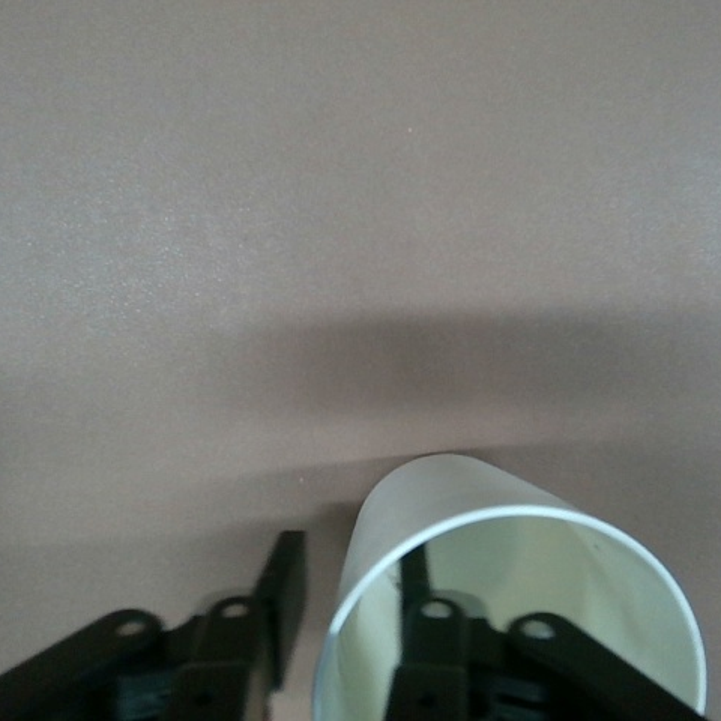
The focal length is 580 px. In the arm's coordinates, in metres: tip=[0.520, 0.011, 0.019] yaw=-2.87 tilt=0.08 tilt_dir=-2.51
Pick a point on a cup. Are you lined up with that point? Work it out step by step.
Cup: at (506, 544)
Going straight down, the gripper lands at: (349, 587)
Offset right in the picture ≈ 0.052 m
Offset up in the picture ≈ 0.002 m
Picture right, in the arm's axes = (cos(yaw), sin(yaw)) = (cos(-2.87), sin(-2.87)) = (-0.963, -0.268)
Picture up, in the arm's axes = (-sin(yaw), cos(yaw)) = (0.268, -0.963)
Move = offset right · picture right + offset up · picture up = 0.052 · (-0.963, -0.268) + 0.002 · (0.268, -0.963) = (-0.050, -0.016) m
Target = tip + move = (0.520, 0.011) + (-0.050, -0.016) = (0.470, -0.005) m
Distance to move = √((-0.050)² + (-0.016)²) = 0.052 m
Lined up (within 0.02 m)? 0.052 ≥ 0.02, so no
